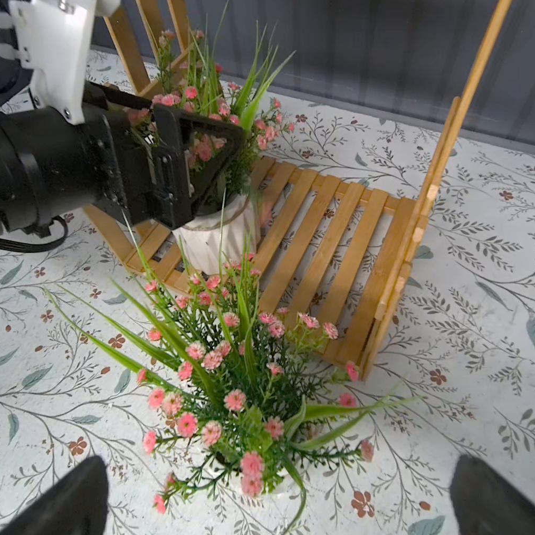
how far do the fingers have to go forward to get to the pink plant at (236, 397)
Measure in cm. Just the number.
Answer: 6.9
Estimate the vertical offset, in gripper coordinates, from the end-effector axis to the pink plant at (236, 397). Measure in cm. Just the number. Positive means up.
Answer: -3.9
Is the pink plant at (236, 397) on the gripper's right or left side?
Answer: left
